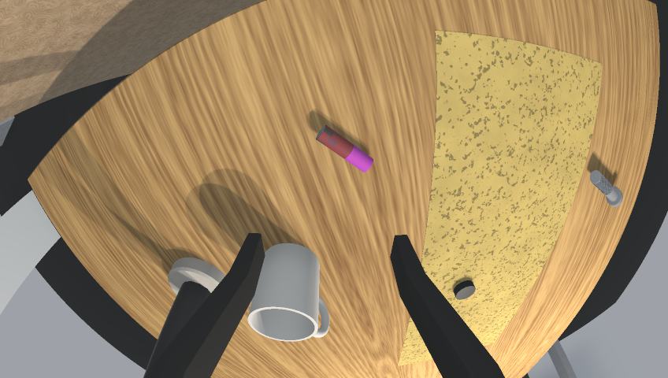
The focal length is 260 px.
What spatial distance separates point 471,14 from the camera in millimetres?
159

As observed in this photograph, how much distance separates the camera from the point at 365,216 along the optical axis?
256 millimetres

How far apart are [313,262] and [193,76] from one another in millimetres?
214

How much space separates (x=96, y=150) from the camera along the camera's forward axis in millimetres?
208

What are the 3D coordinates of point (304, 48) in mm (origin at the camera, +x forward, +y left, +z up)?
(177, 23, 107)

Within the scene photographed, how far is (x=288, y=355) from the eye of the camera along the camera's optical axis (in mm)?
420

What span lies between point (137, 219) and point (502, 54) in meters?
0.430

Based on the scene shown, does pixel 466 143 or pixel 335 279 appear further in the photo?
pixel 335 279

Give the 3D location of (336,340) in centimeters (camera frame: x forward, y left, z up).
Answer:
(38.6, -0.5, -25.5)

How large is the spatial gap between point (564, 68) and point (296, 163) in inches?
11.64

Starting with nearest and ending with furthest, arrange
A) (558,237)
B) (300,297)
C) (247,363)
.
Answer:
(300,297) < (558,237) < (247,363)

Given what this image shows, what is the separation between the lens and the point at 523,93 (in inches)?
7.50

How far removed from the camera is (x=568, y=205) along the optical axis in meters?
0.260

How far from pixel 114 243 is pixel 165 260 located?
9.6 centimetres

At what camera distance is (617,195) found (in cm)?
22.8

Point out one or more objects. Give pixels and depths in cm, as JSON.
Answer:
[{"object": "cap", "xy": [464, 290], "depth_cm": 31.1}, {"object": "mug", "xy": [288, 291], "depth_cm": 21.6}, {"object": "battery", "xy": [344, 149], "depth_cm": 20.5}, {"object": "bolt", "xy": [606, 188], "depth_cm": 22.0}]

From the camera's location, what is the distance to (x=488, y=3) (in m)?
0.152

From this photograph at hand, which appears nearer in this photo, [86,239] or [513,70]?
[513,70]
